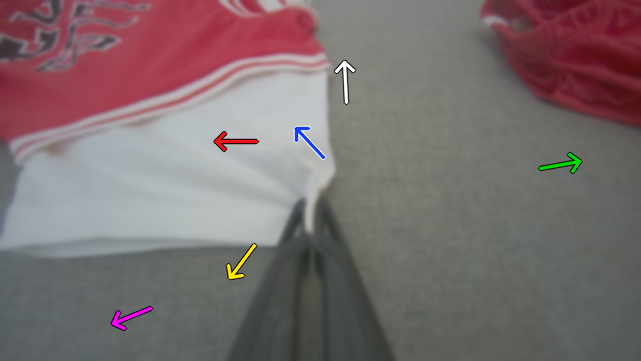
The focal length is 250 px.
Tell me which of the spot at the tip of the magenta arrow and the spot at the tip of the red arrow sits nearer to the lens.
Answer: spot at the tip of the magenta arrow
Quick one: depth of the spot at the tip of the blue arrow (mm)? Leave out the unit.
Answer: 127
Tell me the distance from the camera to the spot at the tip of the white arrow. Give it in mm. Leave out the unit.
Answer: 164
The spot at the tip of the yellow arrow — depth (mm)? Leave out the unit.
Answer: 88
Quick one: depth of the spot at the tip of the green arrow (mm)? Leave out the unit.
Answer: 118
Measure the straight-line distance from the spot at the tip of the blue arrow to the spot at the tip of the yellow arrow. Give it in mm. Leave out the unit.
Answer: 79
